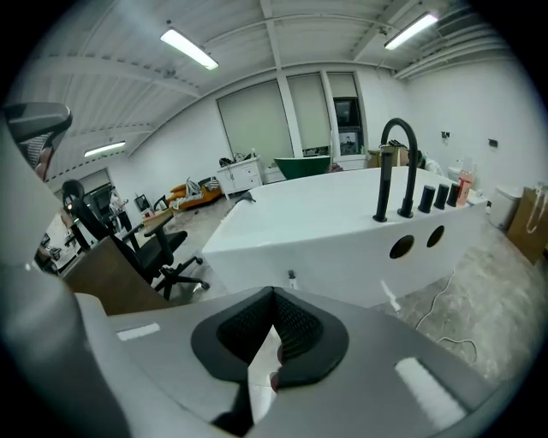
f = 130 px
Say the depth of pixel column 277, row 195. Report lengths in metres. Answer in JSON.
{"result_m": 0.92}
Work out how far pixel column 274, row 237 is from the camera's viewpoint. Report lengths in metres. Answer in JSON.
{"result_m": 0.37}
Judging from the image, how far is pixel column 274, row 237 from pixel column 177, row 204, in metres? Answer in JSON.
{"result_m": 3.66}
